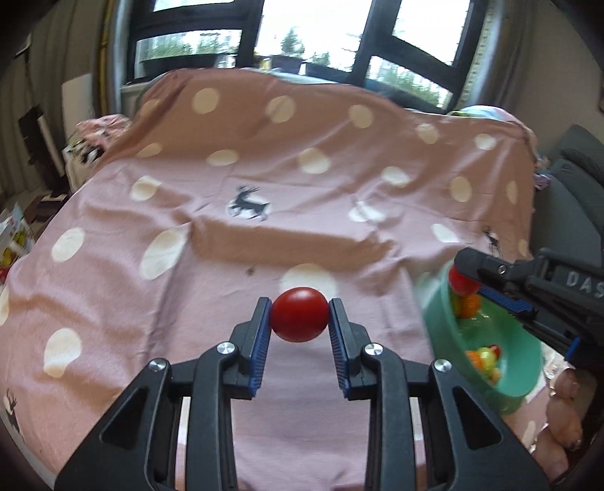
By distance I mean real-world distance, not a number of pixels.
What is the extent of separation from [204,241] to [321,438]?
10.04 inches

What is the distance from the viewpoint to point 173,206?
312 millimetres

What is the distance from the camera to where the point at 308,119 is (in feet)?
1.606

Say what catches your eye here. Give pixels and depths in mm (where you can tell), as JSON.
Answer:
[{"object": "bowl", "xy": [524, 377]}, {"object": "dark-framed window", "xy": [302, 34]}, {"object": "pink cloth", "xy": [264, 241], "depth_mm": 291}, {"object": "grey seat", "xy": [573, 196]}, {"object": "round red tomato", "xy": [299, 314], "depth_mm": 111}]

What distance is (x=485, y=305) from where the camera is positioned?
27.3 centimetres

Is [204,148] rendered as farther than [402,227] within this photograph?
Yes

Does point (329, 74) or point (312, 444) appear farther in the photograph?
point (329, 74)

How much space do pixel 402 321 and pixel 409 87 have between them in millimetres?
1407

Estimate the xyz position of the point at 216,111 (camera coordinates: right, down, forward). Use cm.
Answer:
(-20.8, -32.7, 46.0)

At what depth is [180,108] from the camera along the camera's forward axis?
0.440 m

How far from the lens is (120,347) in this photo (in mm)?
155

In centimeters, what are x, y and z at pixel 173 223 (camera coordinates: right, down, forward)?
(-17.0, -3.1, 26.9)

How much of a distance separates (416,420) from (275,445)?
4.76 inches

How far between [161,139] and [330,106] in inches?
16.74

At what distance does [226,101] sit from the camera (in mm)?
456

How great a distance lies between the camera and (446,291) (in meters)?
0.202

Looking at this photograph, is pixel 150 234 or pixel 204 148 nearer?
pixel 150 234

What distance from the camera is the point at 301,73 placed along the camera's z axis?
3.307 ft
